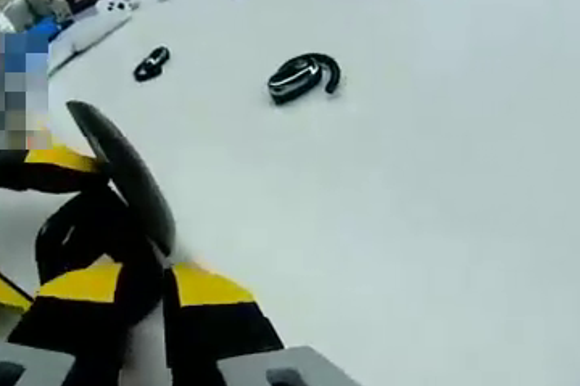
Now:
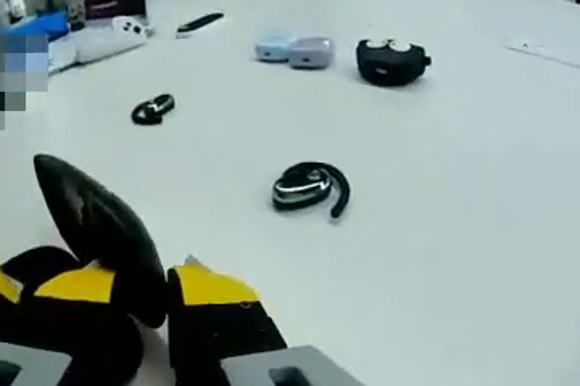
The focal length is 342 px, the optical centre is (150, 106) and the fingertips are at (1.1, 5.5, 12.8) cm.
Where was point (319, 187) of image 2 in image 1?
[309, 72]
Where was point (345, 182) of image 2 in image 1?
[334, 63]
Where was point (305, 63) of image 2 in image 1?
out of view
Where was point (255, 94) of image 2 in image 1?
[238, 22]
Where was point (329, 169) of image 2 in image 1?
[316, 57]
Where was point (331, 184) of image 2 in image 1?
[320, 68]
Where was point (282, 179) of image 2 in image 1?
[275, 75]
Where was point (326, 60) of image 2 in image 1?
out of view
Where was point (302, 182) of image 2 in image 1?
[292, 73]
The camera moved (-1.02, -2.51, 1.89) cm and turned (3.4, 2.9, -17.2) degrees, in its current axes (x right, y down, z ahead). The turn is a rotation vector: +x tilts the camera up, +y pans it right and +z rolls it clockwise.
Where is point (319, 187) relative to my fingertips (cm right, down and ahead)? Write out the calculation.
Same point in image 1: (309, 72)
Lens distortion: too large to triangulate
Depth ≈ 15.9 cm
Right of the camera ≈ 8.8 cm
Down from the camera ≈ 4.3 cm
Offset = (right, down, depth) - fingertips = (8.8, 4.3, 15.9) - (1.1, 5.5, 12.8) = (7.7, -1.2, 3.1) cm
Between the fingers? no
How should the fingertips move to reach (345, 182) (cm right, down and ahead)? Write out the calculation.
Same point in image 1: (334, 63)
Lens distortion: too large to triangulate
Depth ≈ 15.7 cm
Right of the camera ≈ 10.4 cm
Down from the camera ≈ 4.1 cm
Offset = (right, down, depth) - fingertips = (10.4, 4.1, 15.7) - (1.1, 5.5, 12.8) = (9.3, -1.4, 2.9) cm
Between the fingers? no
